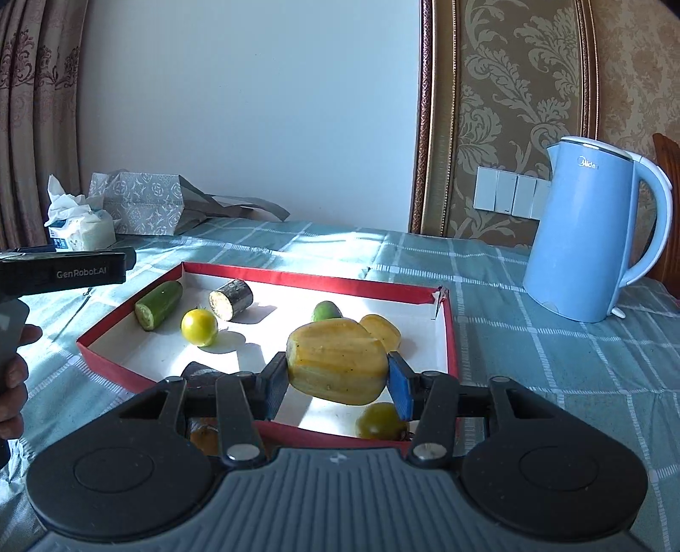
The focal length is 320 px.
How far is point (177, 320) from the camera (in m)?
0.31
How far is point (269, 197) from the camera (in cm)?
78.1
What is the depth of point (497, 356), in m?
0.28
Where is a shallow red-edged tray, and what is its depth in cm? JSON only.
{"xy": [133, 357], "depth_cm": 25.1}
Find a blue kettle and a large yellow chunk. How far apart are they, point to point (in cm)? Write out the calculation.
Blue kettle: pixel (577, 274), depth ≈ 32.0 cm
Large yellow chunk: pixel (336, 363), depth ≈ 12.3 cm
Offset in the image plane ≈ 31.0 cm
Depth offset = 32.0 - 12.3 = 19.7 cm
Distance = √(offset in the image plane² + depth offset²) = √(31.0² + 19.7²) = 36.7 cm
